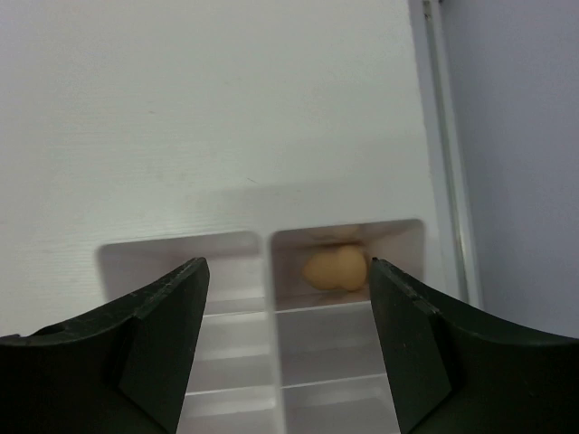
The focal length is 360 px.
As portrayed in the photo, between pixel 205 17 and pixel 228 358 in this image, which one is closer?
pixel 228 358

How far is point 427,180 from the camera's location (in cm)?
34.3

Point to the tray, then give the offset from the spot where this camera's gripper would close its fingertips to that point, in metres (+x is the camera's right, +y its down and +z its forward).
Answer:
(237,312), offset (-0.042, 0.063, 0.161)

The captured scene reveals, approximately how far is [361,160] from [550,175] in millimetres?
150

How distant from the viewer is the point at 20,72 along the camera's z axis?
34.0cm

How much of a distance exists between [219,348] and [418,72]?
12.90 inches

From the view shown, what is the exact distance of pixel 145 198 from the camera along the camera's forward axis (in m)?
0.327

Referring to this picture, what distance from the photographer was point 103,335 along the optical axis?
7.1cm

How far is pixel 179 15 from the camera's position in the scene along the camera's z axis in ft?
1.166

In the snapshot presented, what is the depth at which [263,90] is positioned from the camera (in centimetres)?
34.8

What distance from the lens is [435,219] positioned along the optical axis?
1.127ft

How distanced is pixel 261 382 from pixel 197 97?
269mm

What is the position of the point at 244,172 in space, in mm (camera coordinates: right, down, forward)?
(-39, -41, 335)

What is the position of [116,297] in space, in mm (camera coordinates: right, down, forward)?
(-108, 52, 225)

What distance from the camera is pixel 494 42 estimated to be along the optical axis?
0.316 meters

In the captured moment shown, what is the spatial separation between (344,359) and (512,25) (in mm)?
315

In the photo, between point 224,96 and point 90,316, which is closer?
point 90,316

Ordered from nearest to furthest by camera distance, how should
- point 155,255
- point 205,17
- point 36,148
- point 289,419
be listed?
point 155,255 → point 289,419 → point 36,148 → point 205,17
